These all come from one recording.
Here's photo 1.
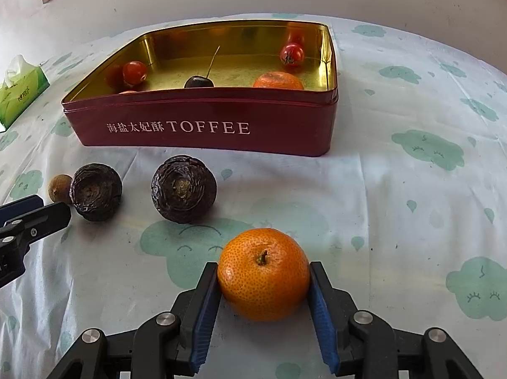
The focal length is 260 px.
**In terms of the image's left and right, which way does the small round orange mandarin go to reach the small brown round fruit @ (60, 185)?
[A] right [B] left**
B

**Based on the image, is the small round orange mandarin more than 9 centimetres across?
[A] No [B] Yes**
A

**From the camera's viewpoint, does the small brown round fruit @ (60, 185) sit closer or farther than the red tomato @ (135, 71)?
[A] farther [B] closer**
B

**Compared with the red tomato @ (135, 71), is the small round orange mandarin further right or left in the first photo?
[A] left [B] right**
B

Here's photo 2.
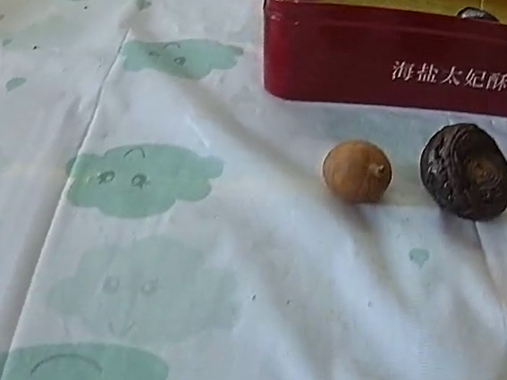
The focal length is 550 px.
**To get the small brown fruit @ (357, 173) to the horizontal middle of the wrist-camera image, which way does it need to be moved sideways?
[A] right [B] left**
B

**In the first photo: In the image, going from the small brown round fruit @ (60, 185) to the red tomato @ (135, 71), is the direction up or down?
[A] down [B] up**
B

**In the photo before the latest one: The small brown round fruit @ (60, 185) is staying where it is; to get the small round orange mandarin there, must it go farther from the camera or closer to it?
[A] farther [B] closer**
A

